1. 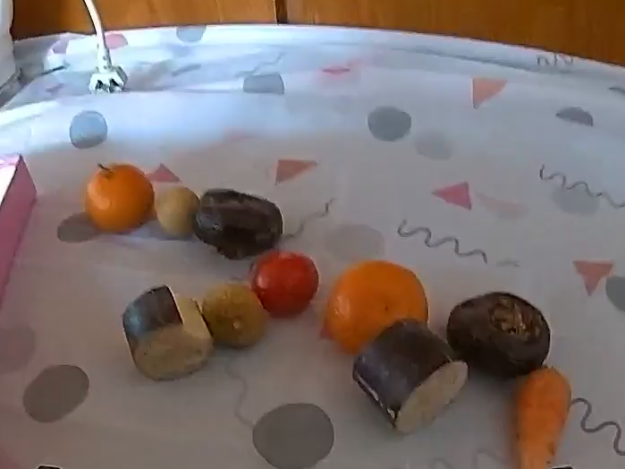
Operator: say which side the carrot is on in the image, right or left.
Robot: Right
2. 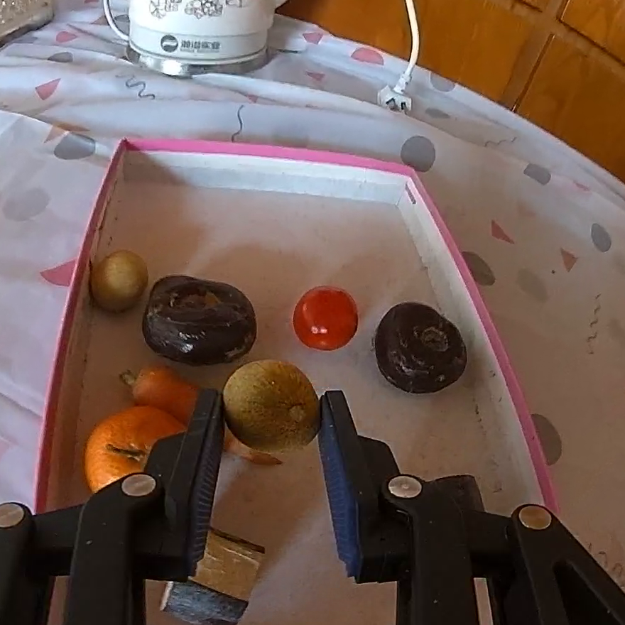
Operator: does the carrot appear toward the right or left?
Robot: Left
